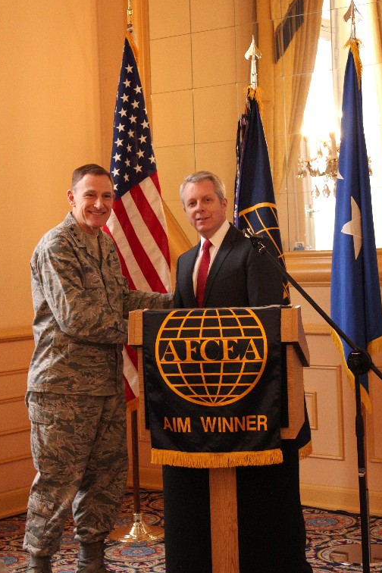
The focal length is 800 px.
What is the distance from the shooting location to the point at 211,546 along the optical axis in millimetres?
2708

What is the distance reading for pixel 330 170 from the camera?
4.98 meters

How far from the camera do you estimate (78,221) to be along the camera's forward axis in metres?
3.53

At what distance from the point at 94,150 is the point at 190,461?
3.57 m

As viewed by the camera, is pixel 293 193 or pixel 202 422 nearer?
pixel 202 422

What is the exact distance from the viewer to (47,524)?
3344mm

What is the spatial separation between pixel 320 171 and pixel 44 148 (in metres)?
1.84

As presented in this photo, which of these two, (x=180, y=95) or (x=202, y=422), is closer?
(x=202, y=422)

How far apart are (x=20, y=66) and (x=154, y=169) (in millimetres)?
1287

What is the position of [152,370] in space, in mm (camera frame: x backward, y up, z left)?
(-2665, -279, 128)

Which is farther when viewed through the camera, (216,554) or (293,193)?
(293,193)

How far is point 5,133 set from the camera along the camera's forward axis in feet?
16.6

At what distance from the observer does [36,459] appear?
341 centimetres

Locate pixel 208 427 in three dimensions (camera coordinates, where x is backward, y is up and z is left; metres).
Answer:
(-2.59, -0.46, -0.06)

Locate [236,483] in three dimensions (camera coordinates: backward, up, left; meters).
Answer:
(-2.69, -0.67, -0.15)

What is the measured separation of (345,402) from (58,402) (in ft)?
6.94

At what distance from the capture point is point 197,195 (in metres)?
3.11

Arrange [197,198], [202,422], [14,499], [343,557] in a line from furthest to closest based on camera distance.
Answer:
[14,499] > [343,557] > [197,198] > [202,422]

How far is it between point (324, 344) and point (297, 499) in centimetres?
212

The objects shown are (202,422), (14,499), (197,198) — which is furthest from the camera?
(14,499)

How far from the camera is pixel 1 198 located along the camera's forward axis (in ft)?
16.5

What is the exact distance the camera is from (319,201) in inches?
197

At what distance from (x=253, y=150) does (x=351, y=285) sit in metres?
0.94
